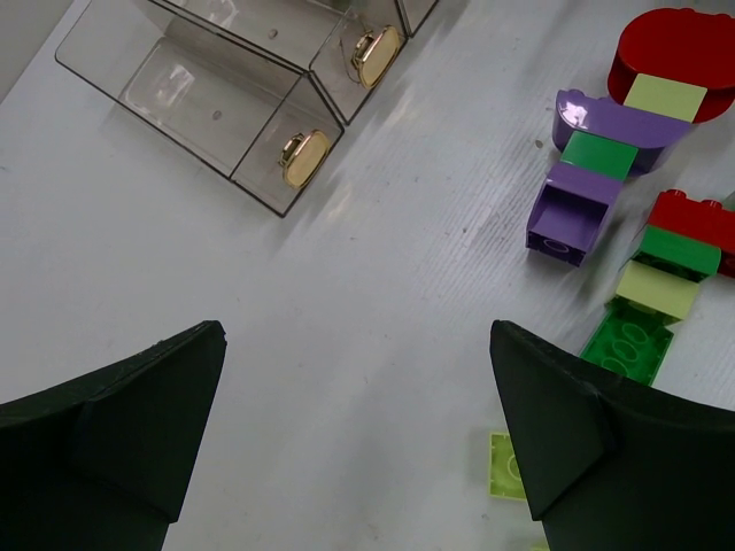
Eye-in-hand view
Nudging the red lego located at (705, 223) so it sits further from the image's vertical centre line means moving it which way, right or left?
right
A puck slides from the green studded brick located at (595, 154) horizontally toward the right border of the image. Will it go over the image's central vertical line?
no
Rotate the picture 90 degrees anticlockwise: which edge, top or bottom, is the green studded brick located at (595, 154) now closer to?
top
